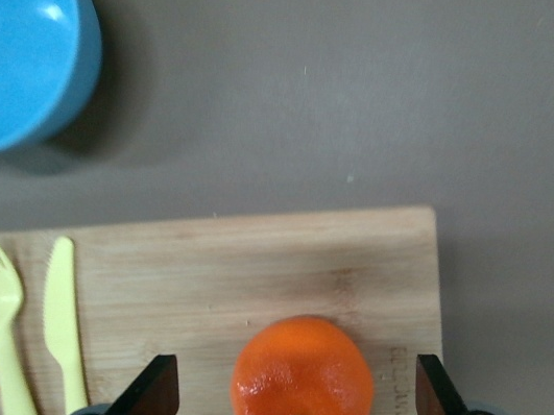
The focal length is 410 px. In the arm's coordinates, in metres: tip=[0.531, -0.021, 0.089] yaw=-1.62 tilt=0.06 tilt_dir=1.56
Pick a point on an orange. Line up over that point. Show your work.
Orange: at (303, 384)
Spot straight below the gripper: (315, 300)
Error right in the picture ≈ -0.003 m
Error up in the picture ≈ -0.025 m
Picture right, in the arm's axes = (cos(yaw), sin(yaw)) = (cos(-1.62), sin(-1.62)) = (-0.049, -0.999)
Picture up, in the arm's axes = (-sin(yaw), cos(yaw)) = (0.999, -0.049)
Move = error right · picture right + error up · picture up = -0.003 · (-0.049, -0.999) + (-0.025) · (0.999, -0.049) = (-0.025, 0.004) m
Target = tip + move = (0.531, -0.021) + (-0.025, 0.004) = (0.506, -0.017) m
Length of the move = √((-0.025)² + 0.004²) = 0.025 m
Lined up to begin with (within 0.02 m)? 0.025 ≥ 0.02, so no
